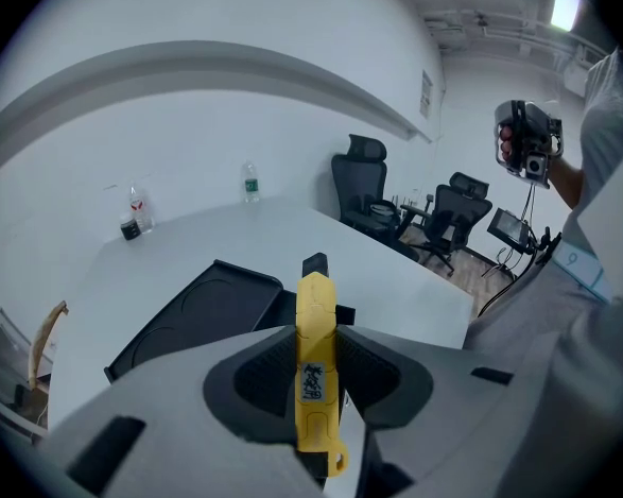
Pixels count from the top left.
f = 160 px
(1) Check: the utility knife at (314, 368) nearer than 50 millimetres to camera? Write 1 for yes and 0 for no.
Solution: 0
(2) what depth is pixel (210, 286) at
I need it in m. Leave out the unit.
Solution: 0.250
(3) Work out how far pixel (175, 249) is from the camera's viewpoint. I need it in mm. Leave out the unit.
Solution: 454
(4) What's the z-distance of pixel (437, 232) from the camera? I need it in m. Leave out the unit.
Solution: 1.310
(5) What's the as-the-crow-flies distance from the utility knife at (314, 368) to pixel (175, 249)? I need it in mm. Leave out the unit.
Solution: 595
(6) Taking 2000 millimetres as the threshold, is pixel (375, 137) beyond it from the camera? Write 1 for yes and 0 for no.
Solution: 0
